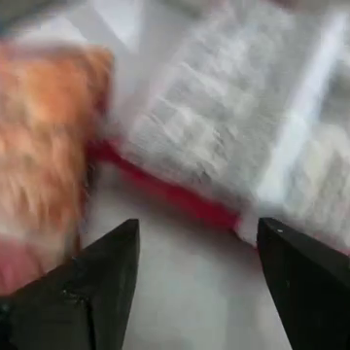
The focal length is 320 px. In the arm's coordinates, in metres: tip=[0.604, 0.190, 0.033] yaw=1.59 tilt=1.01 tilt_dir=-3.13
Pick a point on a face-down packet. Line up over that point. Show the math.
Face-down packet: pixel (282, 137)
Where the gripper would land: (193, 252)
Error right in the picture ~ 0.032 m
Error up in the picture ~ 0.028 m
Picture right, in the arm's axes = (cos(yaw), sin(yaw)) = (cos(1.59), sin(1.59)) = (-0.019, 1.000)
Picture up, in the arm's axes = (-sin(yaw), cos(yaw)) = (-1.000, -0.019)
Move = error right * picture right + error up * picture up = 0.032 * (-0.019, 1.000) + 0.028 * (-1.000, -0.019) = (-0.029, 0.031) m
New position = tip + move = (0.604, 0.190) + (-0.029, 0.031) = (0.575, 0.221) m
Length of the move = sqrt((-0.029)**2 + 0.031**2) = 0.042 m
Lined up before moving (within 0.02 m)? 0.042 >= 0.02, so no
